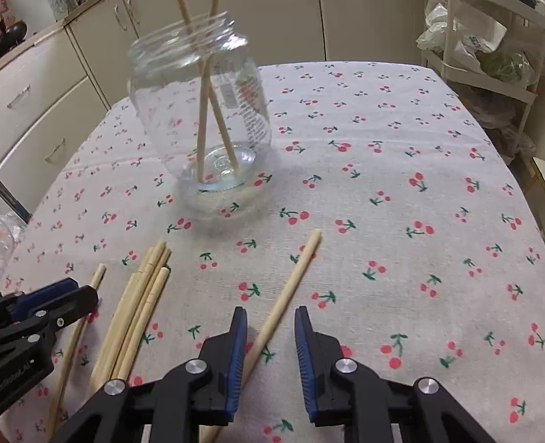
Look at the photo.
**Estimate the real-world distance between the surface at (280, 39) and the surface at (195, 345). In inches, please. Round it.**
39 in.

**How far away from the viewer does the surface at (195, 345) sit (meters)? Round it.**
0.13 m.

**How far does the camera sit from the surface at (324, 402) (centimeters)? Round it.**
6 cm.

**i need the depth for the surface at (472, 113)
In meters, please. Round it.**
0.61 m.

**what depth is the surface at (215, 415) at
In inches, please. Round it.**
2 in.

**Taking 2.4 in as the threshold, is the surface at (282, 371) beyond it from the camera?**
Yes.

